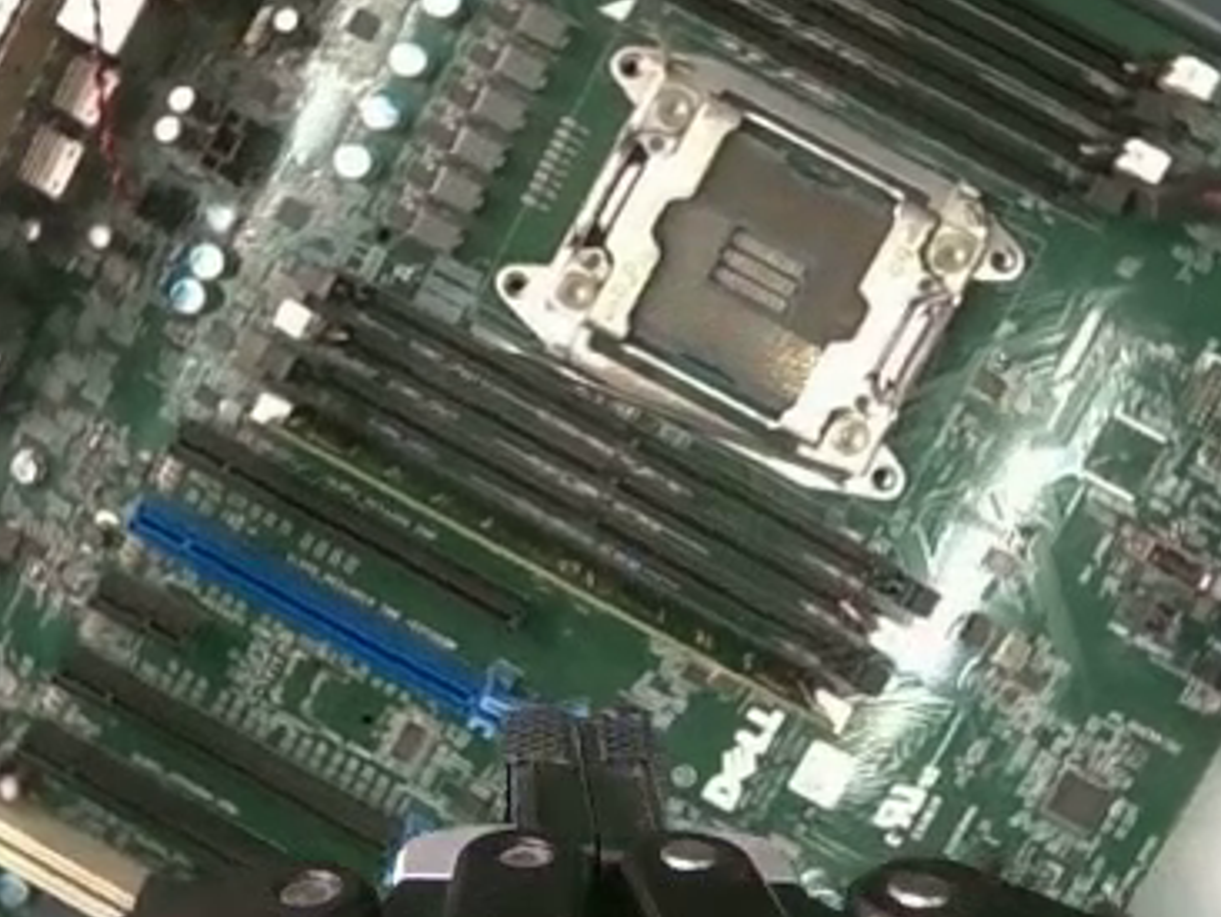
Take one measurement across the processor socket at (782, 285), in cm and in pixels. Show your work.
Real size ≈ 8.3 cm
Edges: (595, 188), (927, 360)
Size in pixels = √((927 − 595)² + (360 − 188)²) = 374 px
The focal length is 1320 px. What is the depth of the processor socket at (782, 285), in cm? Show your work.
Distance from the camera = focal length × real size ÷ size in pixels = 1320 × 8.3 ÷ 374 = 29.3 cm
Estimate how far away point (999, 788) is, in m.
0.299
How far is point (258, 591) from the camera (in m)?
0.299
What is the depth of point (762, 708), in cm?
30.2
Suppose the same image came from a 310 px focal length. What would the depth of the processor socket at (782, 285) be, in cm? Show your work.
Distance from the camera = focal length × real size ÷ size in pixels = 310 × 8.3 ÷ 374 = 6.9 cm
